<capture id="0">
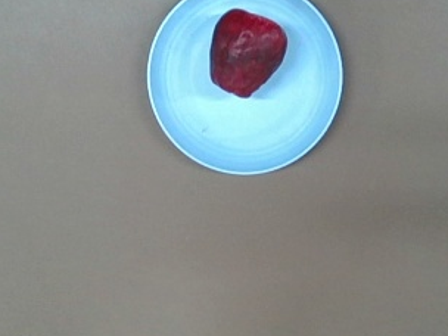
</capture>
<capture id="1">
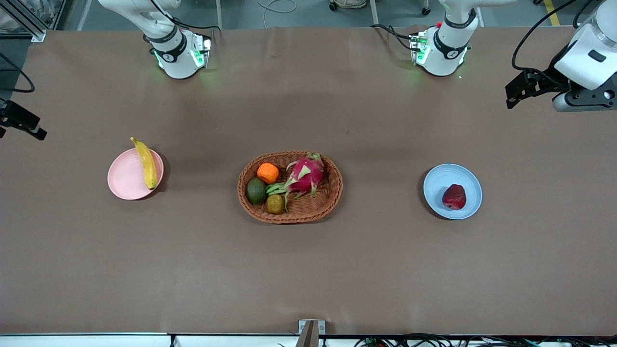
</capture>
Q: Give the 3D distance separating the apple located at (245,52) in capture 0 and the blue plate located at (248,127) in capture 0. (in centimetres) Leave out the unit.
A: 10.2
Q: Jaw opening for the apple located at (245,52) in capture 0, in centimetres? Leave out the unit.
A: 6.6
